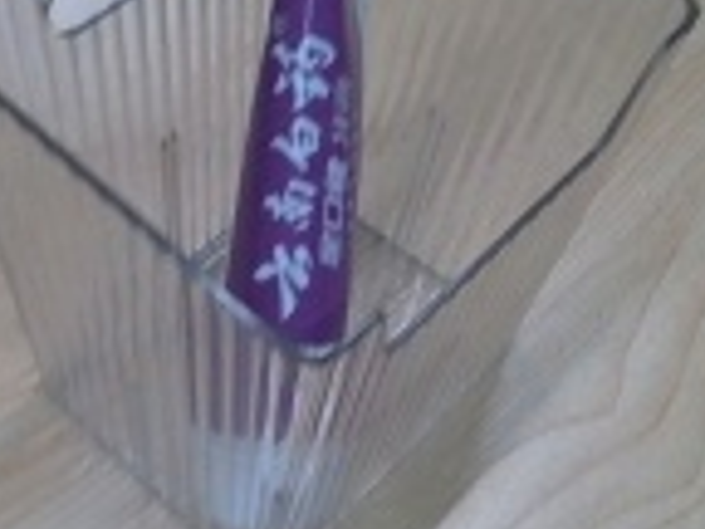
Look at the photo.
What depth does the camera see the tube at (305, 139) at (cm)? Round it.
Its depth is about 20 cm.
Distance of pixel (354, 453) from the lens (cm)? Round it.
The camera is 21 cm from pixel (354, 453).
Estimate how far from the lens pixel (237, 262) is. (in cm) Round it.
Approximately 21 cm.
For this image, determine the depth of pixel (394, 448). (in cm) Round it.
24 cm or so.
Does pixel (7, 12) appear closer to the camera than pixel (36, 438) in this picture?
Yes.
Is the camera closer to pixel (85, 110) than to pixel (570, 472)?
Yes.
